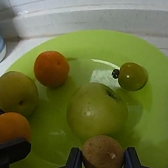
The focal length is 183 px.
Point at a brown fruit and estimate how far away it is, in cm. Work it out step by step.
Position in the image: (103, 155)
Endpoints: (82, 157), (123, 153)
Apparent span = √((123 - 82)² + (157 - 153)²) = 41 px
Actual span ≈ 2.7 cm
Depth = focal length × actual span / apparent span = 183 × 2.7 / 41 = 12.1 cm
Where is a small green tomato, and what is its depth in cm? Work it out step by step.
Position in the image: (132, 76)
Endpoints: (122, 65), (141, 88)
Apparent span = √((141 - 122)² + (88 - 65)²) = 30 px
Actual span ≈ 3.0 cm
Depth = focal length × actual span / apparent span = 183 × 3.0 / 30 = 18.3 cm
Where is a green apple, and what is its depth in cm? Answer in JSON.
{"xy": [97, 110], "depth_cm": 13.2}
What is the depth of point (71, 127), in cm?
14.6
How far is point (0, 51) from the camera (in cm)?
25.8
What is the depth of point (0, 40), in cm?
25.3
